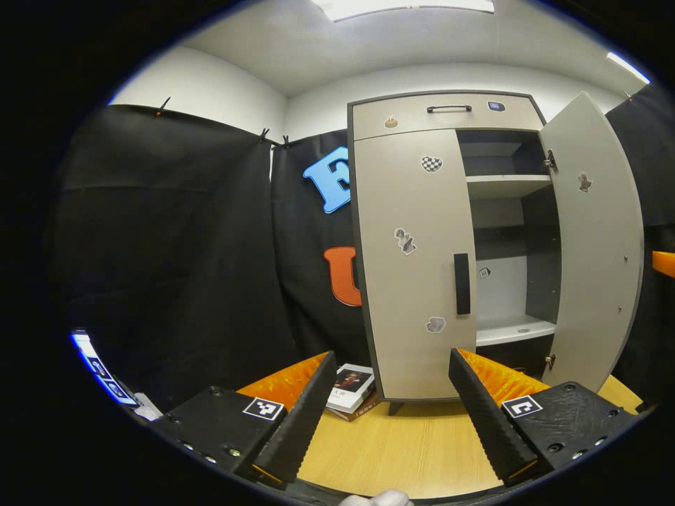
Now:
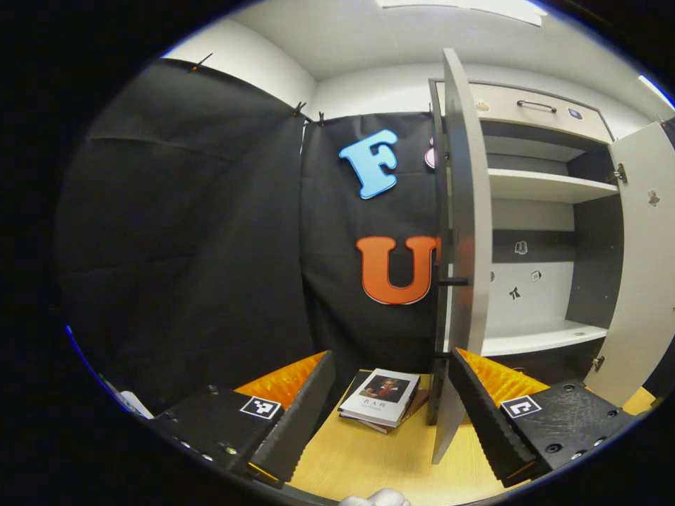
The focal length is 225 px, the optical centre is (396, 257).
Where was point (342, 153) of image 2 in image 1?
[306, 173]
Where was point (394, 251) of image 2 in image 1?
[355, 259]
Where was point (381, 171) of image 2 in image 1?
[340, 187]
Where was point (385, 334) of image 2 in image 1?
[358, 333]
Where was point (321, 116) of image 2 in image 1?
[286, 139]
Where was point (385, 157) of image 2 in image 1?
[342, 173]
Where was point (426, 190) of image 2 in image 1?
hidden
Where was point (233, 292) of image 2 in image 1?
[222, 302]
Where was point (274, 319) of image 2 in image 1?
[259, 324]
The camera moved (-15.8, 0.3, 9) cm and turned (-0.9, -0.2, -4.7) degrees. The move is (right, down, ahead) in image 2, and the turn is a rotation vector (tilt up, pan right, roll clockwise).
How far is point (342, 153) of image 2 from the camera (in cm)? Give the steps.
In image 1: (306, 173)
Lens distortion: too large to triangulate
Depth ≈ 85.6 cm
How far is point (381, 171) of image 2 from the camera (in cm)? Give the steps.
In image 1: (340, 187)
Lens distortion: too large to triangulate
Depth ≈ 85.7 cm
